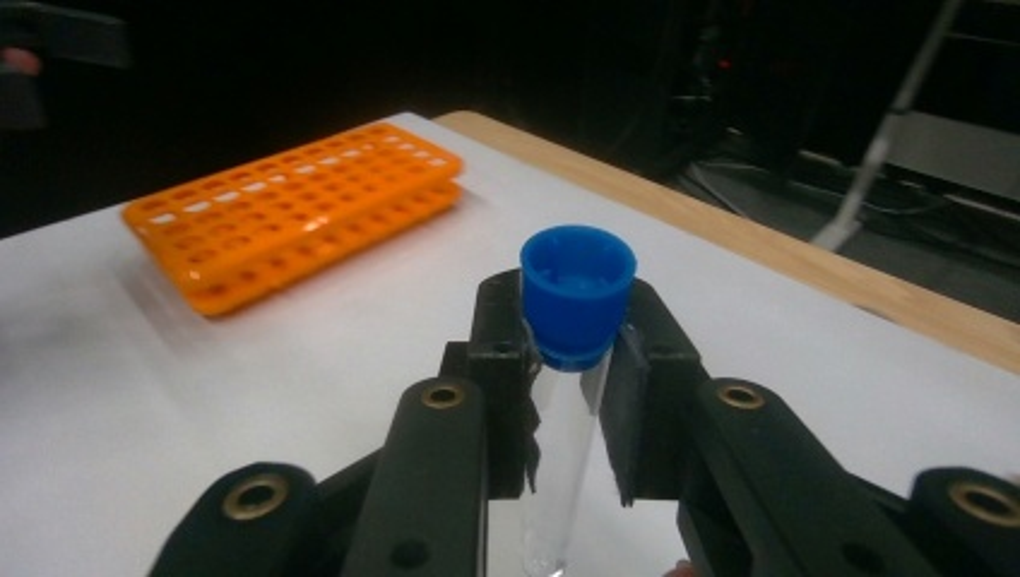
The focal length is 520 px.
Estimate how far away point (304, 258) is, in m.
0.39
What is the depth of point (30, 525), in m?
0.25
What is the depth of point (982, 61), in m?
1.34
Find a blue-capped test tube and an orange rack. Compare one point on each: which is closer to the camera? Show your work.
Blue-capped test tube: at (578, 263), depth ≈ 8.1 cm
Orange rack: at (239, 232), depth ≈ 36.4 cm
Compare the depths: 8.1 < 36.4
Answer: blue-capped test tube
